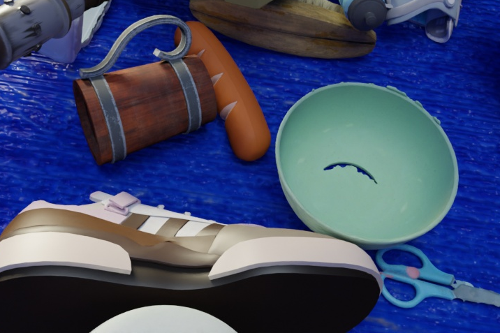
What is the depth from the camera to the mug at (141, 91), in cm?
57.2
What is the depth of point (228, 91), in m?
0.600
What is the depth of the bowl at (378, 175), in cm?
55.3
